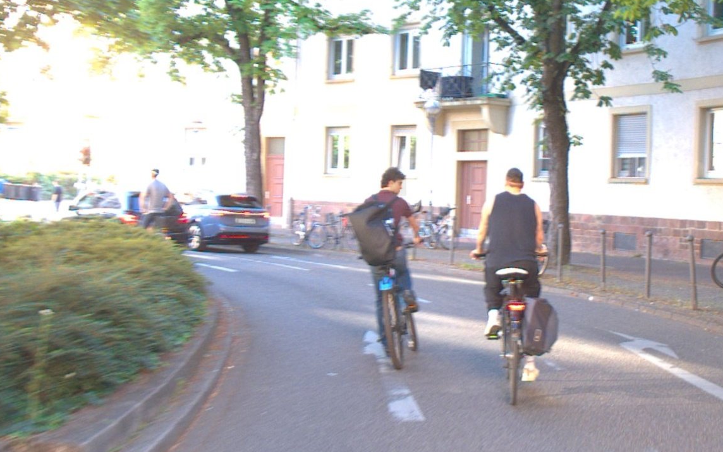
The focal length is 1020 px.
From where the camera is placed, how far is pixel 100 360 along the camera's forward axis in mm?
6394

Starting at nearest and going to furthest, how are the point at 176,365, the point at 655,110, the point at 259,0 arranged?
the point at 176,365 → the point at 655,110 → the point at 259,0

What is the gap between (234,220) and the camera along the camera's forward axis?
2561cm

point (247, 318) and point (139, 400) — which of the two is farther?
point (247, 318)

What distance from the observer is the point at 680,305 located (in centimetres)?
1470

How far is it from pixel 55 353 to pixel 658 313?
33.2ft

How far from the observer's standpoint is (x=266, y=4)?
31.0m

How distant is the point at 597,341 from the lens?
1112 cm

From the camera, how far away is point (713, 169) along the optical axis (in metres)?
22.4

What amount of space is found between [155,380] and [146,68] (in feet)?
89.9

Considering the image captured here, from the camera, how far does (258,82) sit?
31.4m

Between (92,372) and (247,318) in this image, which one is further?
(247,318)

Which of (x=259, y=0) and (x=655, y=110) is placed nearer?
(x=655, y=110)

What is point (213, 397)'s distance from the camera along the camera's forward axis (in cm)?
785

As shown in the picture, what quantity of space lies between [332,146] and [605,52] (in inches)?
602

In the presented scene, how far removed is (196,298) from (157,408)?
154 inches

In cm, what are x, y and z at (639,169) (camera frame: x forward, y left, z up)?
(2463, -681, 130)

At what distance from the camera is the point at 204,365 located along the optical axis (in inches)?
341

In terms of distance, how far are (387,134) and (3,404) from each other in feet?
90.3

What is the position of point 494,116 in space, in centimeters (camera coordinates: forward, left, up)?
(2839, -374, 295)

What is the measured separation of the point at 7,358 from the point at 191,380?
2236 millimetres

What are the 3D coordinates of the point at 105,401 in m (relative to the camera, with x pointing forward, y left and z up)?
(6.24, 1.53, -1.00)

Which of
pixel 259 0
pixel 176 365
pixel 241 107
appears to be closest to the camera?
pixel 176 365
